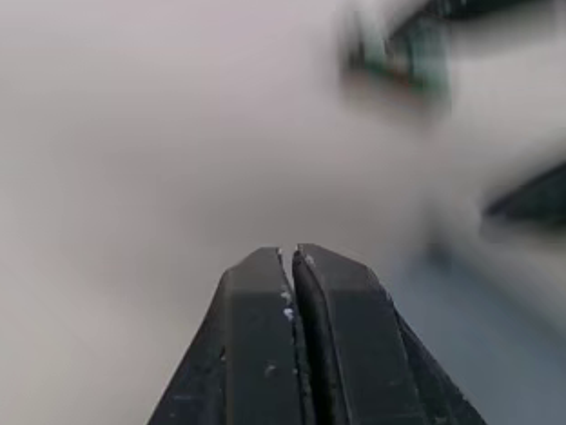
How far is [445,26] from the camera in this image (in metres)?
0.211

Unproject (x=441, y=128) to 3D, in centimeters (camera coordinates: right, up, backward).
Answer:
(6.6, 3.6, -30.8)

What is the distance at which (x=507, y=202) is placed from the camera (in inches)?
6.63

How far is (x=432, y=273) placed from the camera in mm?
156

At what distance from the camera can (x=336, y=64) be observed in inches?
12.87

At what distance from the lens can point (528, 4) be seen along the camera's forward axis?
0.206 metres

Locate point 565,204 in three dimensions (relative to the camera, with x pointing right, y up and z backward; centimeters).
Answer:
(6.0, 0.2, -15.9)

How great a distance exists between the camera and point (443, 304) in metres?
0.154

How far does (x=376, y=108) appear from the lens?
31.1cm

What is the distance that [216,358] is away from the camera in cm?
7.1

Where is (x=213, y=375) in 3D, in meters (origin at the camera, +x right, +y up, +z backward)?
(-0.007, -0.016, -0.069)

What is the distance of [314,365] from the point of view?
71 millimetres
